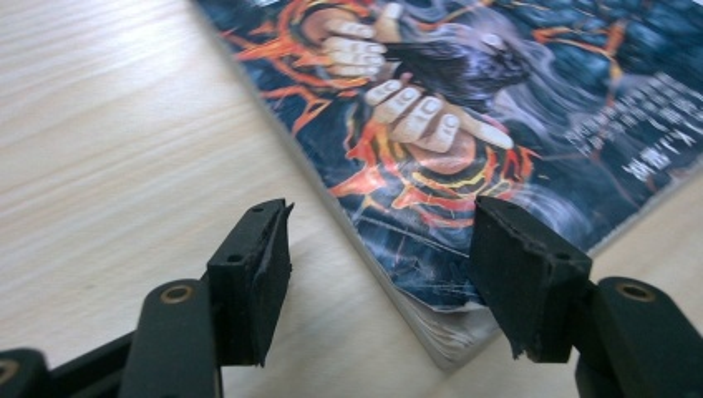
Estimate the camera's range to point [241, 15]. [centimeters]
16.2 cm
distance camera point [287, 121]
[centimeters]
13.8 cm
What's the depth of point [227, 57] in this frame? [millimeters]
155 mm
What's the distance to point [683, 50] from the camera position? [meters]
0.160 m
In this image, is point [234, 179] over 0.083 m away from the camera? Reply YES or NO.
YES
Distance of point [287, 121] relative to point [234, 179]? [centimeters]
3.0 cm
